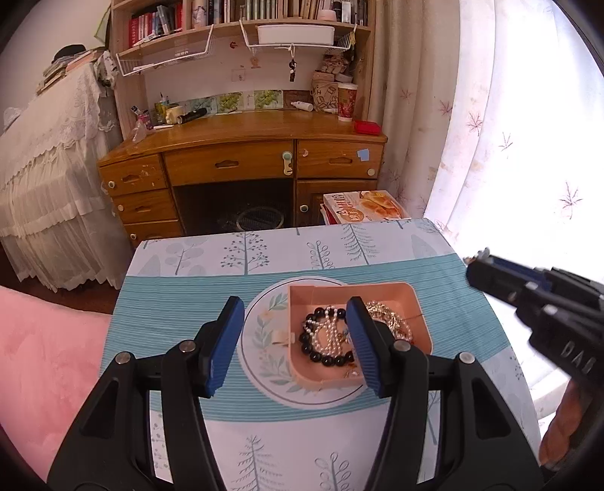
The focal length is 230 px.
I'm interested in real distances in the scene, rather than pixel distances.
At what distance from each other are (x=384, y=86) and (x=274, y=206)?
81.1cm

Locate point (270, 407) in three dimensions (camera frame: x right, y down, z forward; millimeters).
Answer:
(-31, 202, 221)

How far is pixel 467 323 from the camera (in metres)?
0.291

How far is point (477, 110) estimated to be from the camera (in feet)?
1.201

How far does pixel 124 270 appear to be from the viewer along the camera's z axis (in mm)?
996

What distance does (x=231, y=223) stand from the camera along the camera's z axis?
1.164 meters

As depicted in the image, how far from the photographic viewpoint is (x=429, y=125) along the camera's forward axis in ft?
1.946

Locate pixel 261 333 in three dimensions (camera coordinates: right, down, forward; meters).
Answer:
(-0.048, 0.132, 0.298)

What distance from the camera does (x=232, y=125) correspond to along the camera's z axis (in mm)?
860

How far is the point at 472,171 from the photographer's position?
391mm

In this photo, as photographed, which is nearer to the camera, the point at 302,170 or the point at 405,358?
the point at 405,358

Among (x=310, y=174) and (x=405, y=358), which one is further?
(x=310, y=174)

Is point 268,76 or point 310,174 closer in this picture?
point 310,174

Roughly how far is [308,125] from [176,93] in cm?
82.1

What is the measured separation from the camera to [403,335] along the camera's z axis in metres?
0.275

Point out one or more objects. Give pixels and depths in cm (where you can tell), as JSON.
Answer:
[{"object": "pink bed cover", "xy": [45, 358]}, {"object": "teal striped cloth", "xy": [181, 302], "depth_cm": 32.8}, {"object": "gold chain", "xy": [392, 321]}, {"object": "pearl strand", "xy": [332, 335]}, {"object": "black bead bracelet", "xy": [324, 357]}, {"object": "food box", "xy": [362, 206], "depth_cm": 70.8}]

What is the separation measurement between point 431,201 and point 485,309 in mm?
412

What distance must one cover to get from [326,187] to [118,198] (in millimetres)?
910
